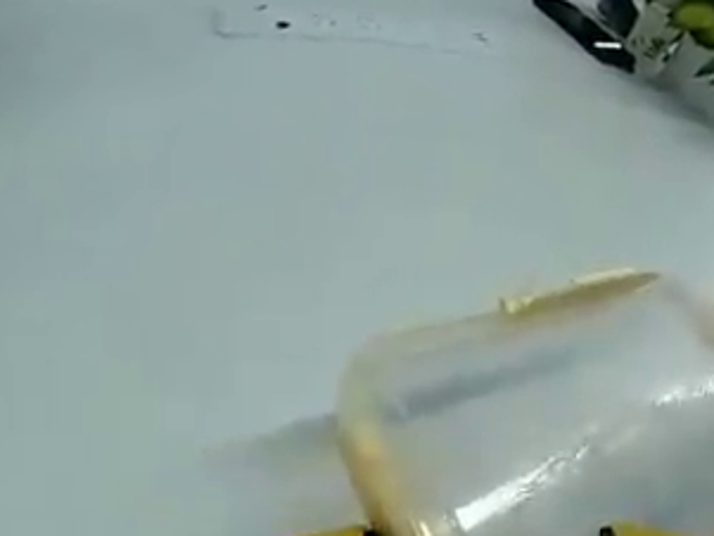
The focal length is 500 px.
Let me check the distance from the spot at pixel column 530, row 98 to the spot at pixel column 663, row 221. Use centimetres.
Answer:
~15.8 cm
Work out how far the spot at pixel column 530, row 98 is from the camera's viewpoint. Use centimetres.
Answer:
~40.5 cm
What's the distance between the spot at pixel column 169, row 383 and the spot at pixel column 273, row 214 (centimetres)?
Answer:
~9.9 cm
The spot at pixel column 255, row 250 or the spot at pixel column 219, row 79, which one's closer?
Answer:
The spot at pixel column 255, row 250
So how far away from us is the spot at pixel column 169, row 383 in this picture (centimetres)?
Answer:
~18.3 cm
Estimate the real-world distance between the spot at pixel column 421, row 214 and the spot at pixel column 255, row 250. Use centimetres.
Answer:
~9.5 cm
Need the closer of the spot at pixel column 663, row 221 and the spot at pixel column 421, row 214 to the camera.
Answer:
The spot at pixel column 421, row 214
